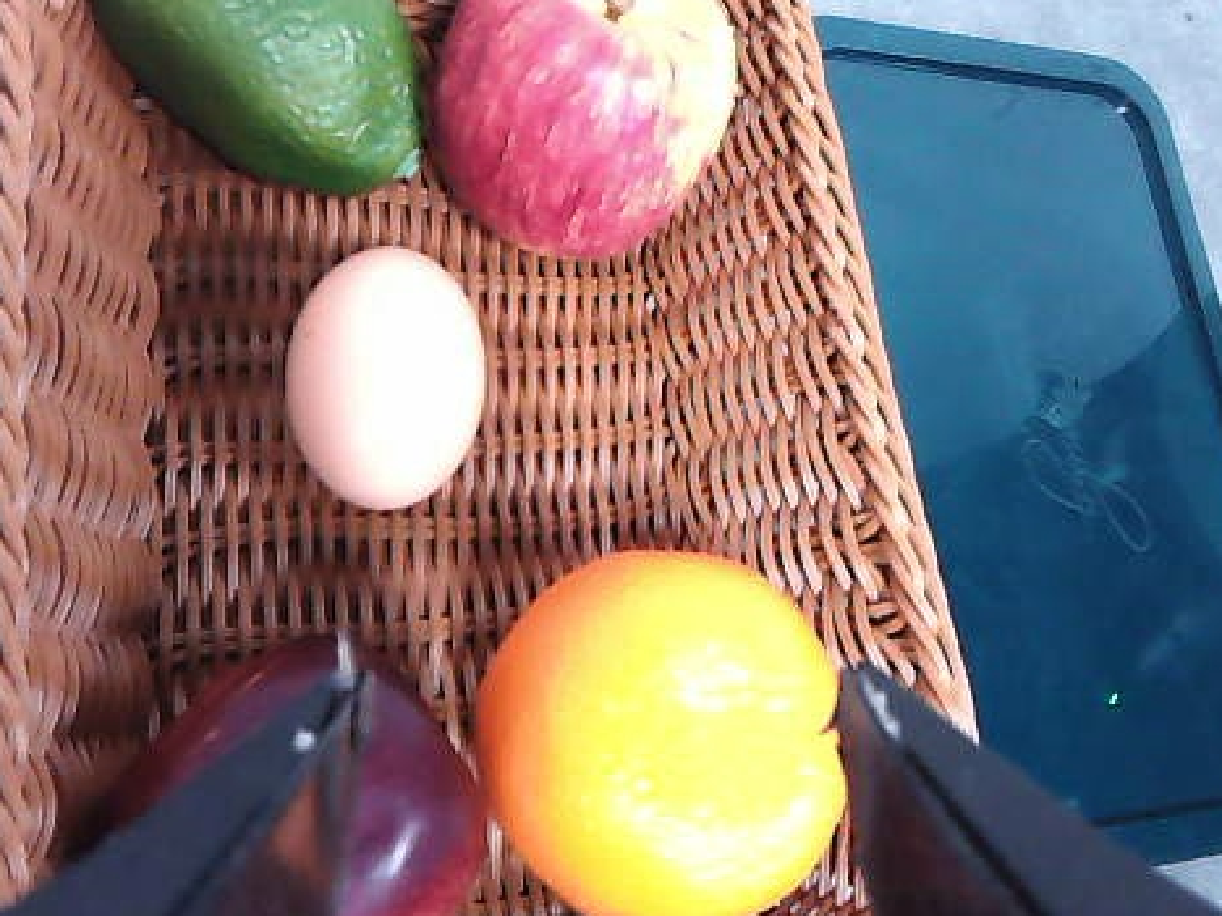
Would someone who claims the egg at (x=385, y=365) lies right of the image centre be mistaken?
yes

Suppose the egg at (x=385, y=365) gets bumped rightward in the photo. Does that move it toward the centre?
yes

